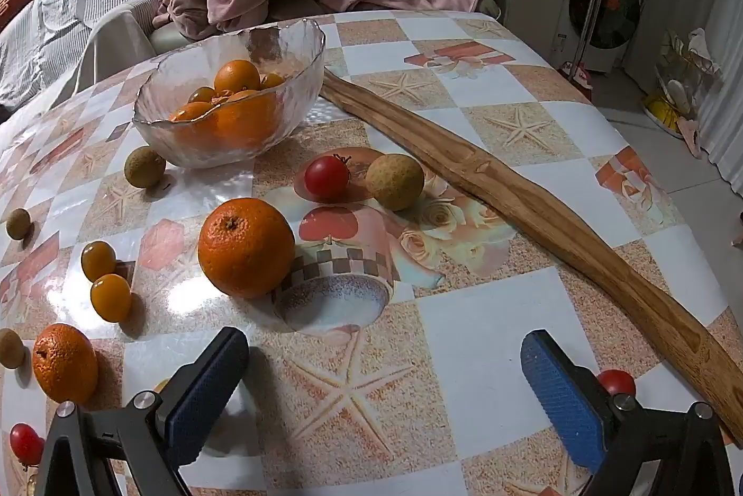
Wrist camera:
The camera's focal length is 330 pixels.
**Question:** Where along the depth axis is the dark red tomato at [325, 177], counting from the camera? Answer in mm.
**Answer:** Approx. 144 millimetres.

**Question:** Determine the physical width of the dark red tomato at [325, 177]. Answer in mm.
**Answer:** Approx. 21 millimetres.

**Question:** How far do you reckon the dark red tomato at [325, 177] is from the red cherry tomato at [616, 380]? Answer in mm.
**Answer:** Approx. 145 millimetres.

